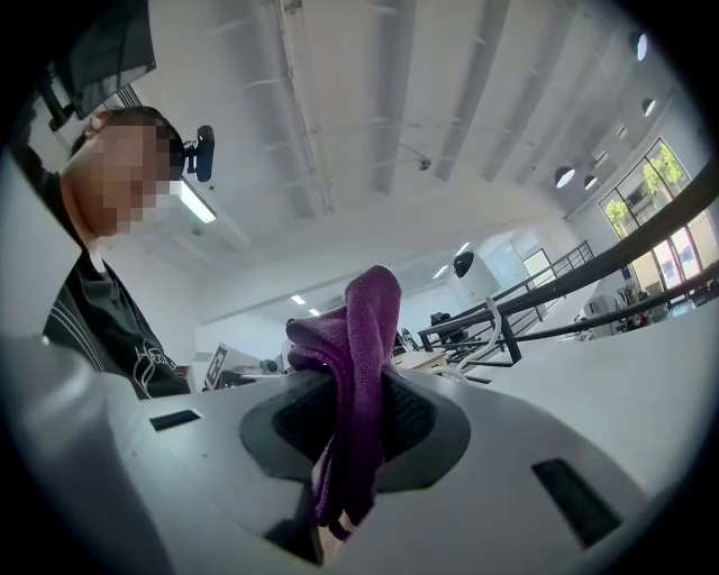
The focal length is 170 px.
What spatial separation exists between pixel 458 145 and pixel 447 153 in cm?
28.8

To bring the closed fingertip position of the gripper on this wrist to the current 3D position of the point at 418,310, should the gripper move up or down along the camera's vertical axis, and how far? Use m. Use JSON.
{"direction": "down", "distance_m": 0.949}

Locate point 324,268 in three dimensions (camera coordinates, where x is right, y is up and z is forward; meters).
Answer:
(-0.596, 0.263, 2.880)

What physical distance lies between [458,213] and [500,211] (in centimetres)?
141.9

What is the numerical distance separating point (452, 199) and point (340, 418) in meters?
4.462

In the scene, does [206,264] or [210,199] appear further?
[206,264]

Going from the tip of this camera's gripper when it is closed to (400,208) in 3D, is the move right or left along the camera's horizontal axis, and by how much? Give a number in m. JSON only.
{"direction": "right", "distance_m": 0.863}

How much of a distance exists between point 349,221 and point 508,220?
399.9cm

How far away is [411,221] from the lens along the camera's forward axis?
3197mm

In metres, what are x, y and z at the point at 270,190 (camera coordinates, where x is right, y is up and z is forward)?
(-1.366, 1.451, 2.256)

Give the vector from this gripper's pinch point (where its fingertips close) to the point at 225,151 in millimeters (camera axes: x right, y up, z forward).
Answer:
(-1662, 1722, 1350)

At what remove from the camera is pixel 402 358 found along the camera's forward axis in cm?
226.7

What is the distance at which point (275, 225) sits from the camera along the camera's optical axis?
2.898 metres

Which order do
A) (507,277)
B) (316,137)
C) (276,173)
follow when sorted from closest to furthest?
1. (316,137)
2. (276,173)
3. (507,277)

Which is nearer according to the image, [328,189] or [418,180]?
[328,189]

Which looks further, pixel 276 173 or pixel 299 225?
pixel 299 225

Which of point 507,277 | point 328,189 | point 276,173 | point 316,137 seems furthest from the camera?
point 507,277

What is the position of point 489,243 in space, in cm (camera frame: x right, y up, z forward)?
(450.5, 142.0, 493.7)

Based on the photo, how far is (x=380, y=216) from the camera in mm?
3185

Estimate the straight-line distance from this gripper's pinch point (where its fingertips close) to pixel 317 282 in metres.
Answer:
2.798

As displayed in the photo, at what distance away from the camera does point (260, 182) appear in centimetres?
207.6

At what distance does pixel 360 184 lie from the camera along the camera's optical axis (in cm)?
283.5

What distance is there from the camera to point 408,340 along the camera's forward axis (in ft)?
18.128

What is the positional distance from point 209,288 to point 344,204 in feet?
10.266

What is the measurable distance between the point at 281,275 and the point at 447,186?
13.709 feet

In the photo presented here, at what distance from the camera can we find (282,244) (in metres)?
2.965

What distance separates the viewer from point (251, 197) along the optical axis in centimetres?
221.8
